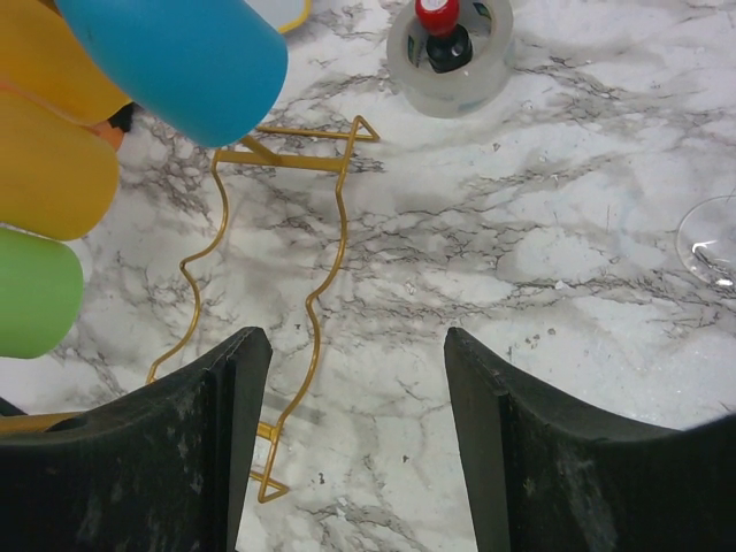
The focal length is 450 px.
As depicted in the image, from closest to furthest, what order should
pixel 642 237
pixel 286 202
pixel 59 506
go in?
pixel 59 506 < pixel 642 237 < pixel 286 202

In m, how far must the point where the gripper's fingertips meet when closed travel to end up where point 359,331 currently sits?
0.259

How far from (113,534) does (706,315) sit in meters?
0.372

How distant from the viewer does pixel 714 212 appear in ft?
1.069

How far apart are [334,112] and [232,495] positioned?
419 mm

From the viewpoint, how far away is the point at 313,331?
42.2 cm

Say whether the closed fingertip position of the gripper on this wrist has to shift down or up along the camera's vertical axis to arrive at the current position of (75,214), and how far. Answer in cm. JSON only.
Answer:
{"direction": "up", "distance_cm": 6.2}

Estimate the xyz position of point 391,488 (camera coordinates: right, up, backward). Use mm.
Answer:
(16, -172, -369)

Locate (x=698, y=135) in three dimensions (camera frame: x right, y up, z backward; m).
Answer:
(0.249, 0.110, -0.340)

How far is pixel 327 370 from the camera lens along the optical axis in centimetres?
41.0

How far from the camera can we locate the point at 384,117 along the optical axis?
1.445 ft

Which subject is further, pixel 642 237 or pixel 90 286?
pixel 90 286

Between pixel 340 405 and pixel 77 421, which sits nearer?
pixel 77 421

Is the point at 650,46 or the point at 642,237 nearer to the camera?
the point at 642,237

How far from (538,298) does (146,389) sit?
1.050ft

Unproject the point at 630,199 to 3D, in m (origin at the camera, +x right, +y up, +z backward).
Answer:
(0.202, 0.062, -0.348)

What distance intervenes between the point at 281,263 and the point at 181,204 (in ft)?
0.524

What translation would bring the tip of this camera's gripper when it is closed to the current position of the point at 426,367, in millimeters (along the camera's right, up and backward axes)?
(52, -54, -230)

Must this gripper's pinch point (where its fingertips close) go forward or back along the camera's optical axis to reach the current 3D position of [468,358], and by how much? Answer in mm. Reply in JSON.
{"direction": "back", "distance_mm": 38}

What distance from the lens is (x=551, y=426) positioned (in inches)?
2.64

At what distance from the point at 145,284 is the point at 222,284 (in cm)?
10.9

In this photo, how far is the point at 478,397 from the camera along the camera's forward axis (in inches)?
3.86

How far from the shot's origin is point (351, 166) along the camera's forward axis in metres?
0.443

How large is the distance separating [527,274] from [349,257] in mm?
160

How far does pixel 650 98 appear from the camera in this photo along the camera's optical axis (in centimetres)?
35.7

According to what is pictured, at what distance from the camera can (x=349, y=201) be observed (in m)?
0.436

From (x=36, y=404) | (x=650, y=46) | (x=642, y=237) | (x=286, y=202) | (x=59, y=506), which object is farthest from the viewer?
(x=36, y=404)
